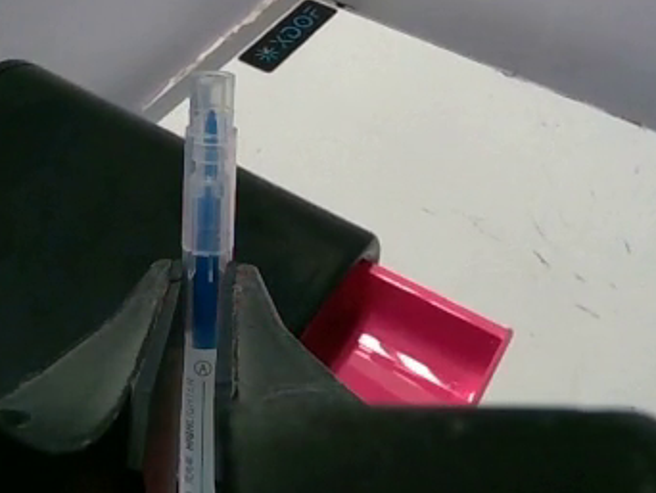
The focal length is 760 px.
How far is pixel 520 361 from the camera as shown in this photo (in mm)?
467

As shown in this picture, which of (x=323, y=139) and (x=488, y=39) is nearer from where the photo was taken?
(x=323, y=139)

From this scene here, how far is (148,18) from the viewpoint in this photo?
1.805ft

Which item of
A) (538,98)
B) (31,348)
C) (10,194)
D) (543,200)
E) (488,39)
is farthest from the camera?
(488,39)

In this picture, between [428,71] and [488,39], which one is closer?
[428,71]

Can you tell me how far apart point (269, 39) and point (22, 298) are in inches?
17.43

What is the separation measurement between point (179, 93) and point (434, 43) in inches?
9.87

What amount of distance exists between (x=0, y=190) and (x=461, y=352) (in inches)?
7.50

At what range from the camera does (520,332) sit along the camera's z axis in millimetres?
479

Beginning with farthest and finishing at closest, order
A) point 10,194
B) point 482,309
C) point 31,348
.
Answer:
1. point 482,309
2. point 10,194
3. point 31,348

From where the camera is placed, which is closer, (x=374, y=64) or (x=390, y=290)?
(x=390, y=290)

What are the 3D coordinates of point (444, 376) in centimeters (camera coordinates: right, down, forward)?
(4.6, 5.2, 31.4)

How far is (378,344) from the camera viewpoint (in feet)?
1.024

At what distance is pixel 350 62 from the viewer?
0.628 meters

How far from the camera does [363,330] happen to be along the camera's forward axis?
12.20 inches

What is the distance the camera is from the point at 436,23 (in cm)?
69.6

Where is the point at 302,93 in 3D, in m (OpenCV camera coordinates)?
(-0.021, -0.123, 0.601)

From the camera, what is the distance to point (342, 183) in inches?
21.44

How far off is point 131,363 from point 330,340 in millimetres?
200

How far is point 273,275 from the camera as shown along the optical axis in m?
0.266

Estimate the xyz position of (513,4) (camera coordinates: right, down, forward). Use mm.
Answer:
(155, -204, 643)

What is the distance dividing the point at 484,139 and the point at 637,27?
15.3cm

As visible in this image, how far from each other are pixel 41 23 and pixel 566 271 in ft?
1.228
